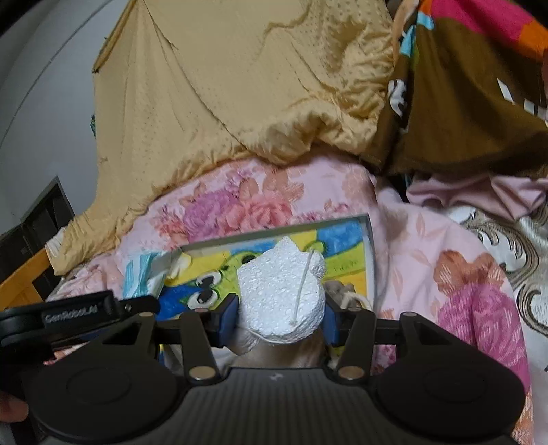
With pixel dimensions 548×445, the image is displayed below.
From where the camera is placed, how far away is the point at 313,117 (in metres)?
0.397

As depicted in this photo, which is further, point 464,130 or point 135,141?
point 135,141

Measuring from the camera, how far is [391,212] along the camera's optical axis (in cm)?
28.2

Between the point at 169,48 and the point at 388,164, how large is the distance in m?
0.860

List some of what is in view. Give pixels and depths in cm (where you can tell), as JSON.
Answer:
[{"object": "packet", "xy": [144, 274], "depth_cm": 21.1}, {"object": "dark cabinet", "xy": [41, 219]}, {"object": "small beige drawstring pouch", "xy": [343, 294], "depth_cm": 21.8}, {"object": "white foam chunk", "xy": [283, 294], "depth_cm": 12.7}, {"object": "wooden bed rail", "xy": [24, 277]}]

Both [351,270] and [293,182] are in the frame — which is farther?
[293,182]

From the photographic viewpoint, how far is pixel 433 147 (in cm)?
22.2

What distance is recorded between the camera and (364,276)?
0.285 meters

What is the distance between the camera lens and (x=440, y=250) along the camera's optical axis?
195mm

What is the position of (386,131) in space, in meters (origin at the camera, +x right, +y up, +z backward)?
(0.152, 0.146, -0.308)

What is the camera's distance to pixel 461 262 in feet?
0.554

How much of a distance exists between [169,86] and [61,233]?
595 mm

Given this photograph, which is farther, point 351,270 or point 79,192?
point 79,192

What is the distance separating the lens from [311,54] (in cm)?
54.7

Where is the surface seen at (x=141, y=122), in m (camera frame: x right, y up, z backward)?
(-0.424, 0.355, -0.650)

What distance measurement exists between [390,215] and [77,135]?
5.003 ft

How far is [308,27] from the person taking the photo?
524mm

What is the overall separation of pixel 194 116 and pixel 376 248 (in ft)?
1.979
